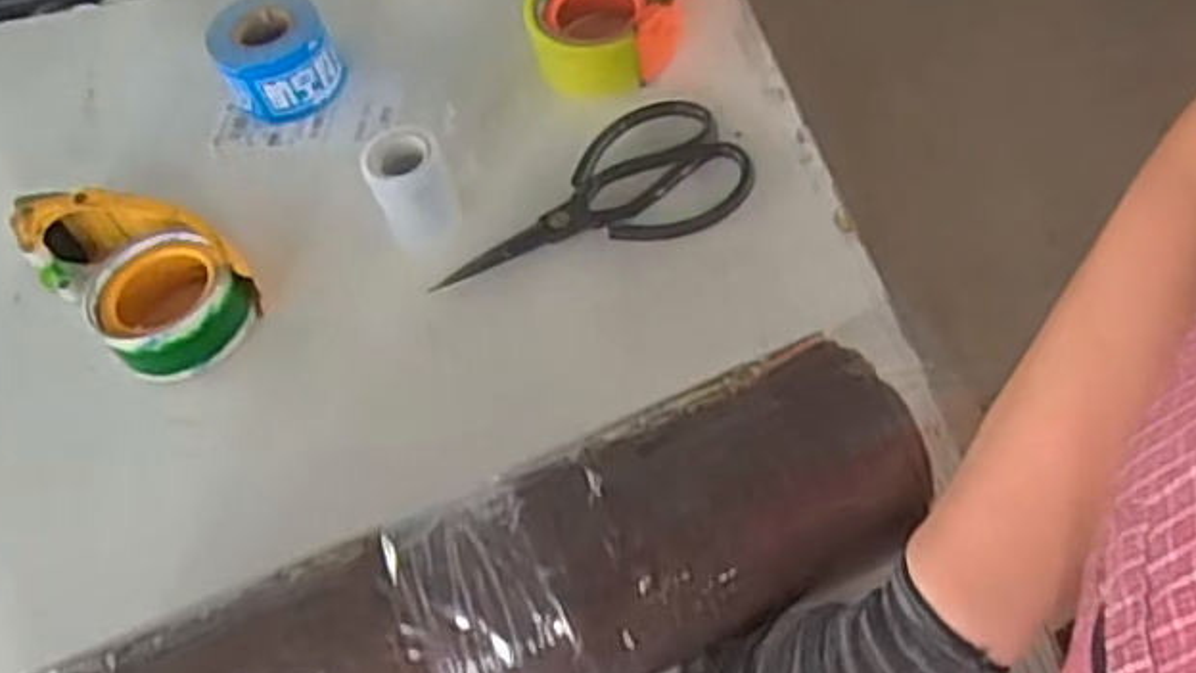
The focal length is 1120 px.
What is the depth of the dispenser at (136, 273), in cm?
67.7
